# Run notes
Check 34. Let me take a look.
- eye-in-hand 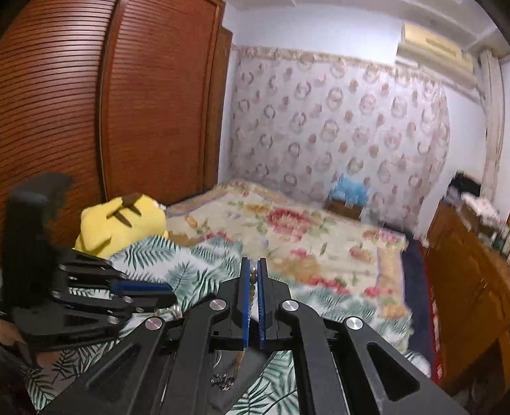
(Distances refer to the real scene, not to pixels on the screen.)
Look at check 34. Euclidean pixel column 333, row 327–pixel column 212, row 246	84 cm
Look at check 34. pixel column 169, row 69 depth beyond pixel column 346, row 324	77 cm
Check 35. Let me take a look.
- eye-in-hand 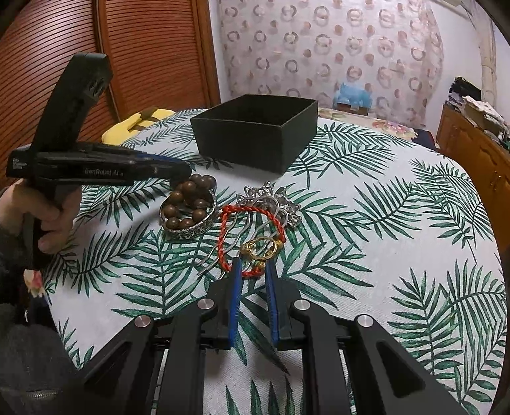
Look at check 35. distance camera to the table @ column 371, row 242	15 cm
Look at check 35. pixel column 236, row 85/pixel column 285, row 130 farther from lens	Pixel column 236, row 85
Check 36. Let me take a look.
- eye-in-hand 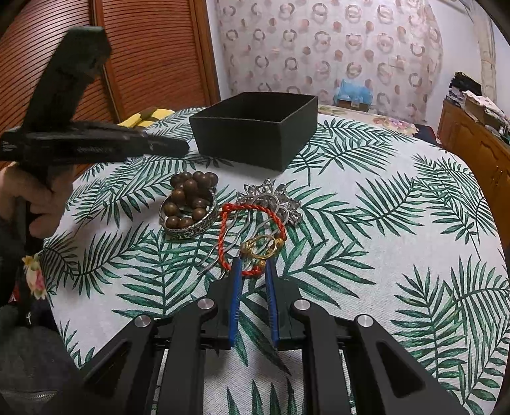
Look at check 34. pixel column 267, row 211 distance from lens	126 cm
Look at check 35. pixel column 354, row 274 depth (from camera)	13 cm
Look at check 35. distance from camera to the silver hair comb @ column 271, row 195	18 cm
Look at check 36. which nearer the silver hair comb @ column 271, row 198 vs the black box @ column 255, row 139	The silver hair comb
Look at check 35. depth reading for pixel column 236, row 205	19 cm
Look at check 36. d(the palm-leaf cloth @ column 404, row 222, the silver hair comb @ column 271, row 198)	13 cm
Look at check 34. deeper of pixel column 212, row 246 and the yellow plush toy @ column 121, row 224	Pixel column 212, row 246
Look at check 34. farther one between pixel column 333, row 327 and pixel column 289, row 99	Pixel column 289, row 99
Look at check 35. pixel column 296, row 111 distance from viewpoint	28 cm
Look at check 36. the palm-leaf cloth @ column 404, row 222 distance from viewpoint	15 cm
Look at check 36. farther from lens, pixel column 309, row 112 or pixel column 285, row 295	Pixel column 309, row 112
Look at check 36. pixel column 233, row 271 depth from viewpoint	10 cm
